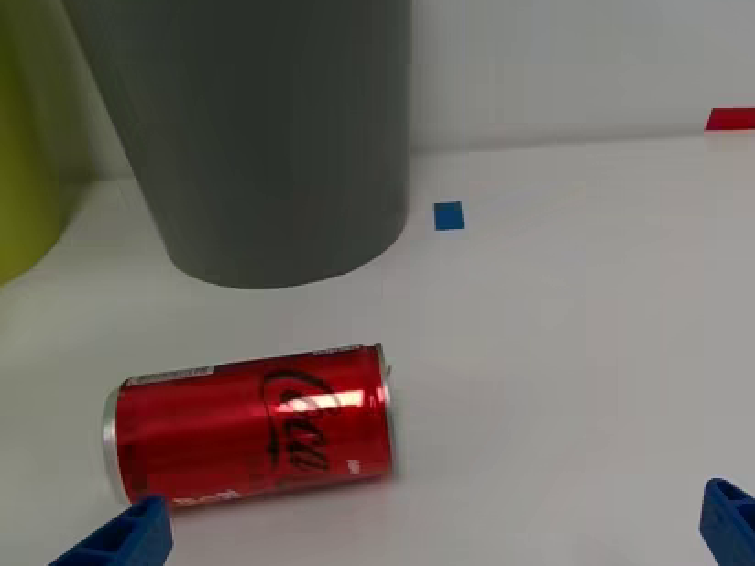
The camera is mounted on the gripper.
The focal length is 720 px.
From the camera's viewpoint, the closer of the gray bin at (x=246, y=35) and the red can at (x=250, y=422) is the red can.
The red can at (x=250, y=422) is approximately 2 inches in width.
Measured end to end, the red can at (x=250, y=422) is approximately 4 inches.
